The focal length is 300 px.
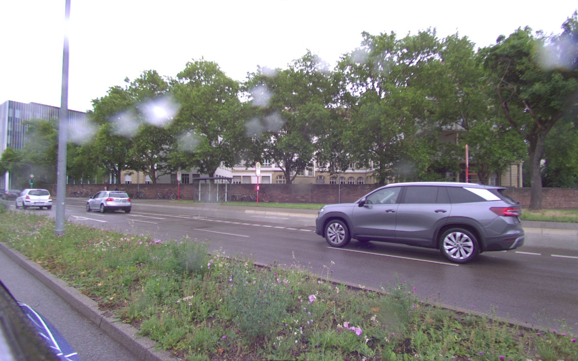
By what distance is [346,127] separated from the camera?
104 ft

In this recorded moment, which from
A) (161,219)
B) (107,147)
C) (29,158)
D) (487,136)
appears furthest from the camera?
(29,158)

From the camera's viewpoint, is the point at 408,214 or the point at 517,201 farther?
the point at 408,214

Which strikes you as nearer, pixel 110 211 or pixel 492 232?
pixel 492 232

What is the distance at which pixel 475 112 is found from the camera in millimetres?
31907

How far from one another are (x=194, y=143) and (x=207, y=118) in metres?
4.86

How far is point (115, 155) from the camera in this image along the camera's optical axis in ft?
133

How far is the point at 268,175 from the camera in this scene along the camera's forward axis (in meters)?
69.3

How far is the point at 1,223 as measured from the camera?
10.9 meters

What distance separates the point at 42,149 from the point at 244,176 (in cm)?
3940

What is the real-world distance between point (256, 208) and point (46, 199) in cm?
1455

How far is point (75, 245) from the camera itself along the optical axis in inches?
263

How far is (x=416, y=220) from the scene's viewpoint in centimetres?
651

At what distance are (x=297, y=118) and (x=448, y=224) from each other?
27897 mm

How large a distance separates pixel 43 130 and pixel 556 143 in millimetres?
82083

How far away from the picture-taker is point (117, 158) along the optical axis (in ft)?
136

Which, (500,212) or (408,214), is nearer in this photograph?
(500,212)

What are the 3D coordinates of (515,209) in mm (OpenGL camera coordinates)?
(4207, -534, -5470)

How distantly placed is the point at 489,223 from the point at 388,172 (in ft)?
99.3

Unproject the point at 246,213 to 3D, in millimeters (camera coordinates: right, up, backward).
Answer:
(-2633, -2307, -20720)

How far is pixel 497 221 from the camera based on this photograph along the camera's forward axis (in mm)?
5581

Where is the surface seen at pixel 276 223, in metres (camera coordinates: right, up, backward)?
(-0.39, -2.14, -14.96)

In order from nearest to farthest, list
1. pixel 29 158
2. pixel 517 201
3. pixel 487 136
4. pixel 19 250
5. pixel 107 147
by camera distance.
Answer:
pixel 517 201
pixel 19 250
pixel 487 136
pixel 107 147
pixel 29 158
